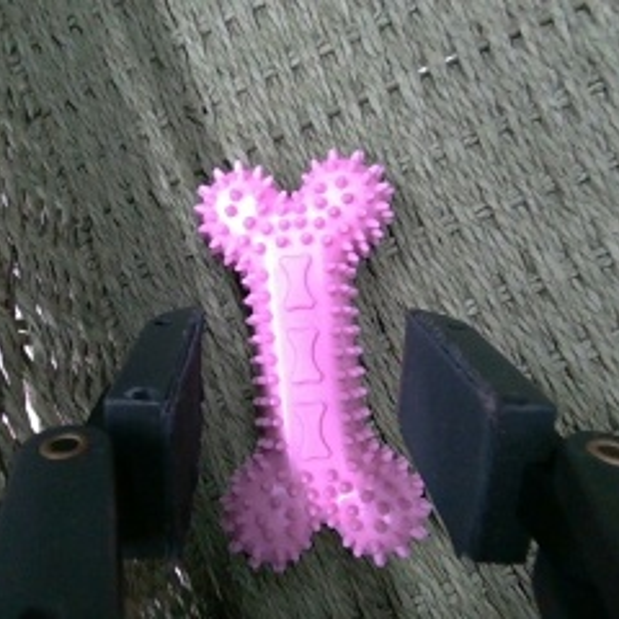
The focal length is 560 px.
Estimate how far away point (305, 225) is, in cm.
15.9
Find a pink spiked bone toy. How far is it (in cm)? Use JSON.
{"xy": [321, 475], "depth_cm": 14.8}
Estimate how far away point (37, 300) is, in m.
0.145
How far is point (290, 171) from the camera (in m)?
0.188
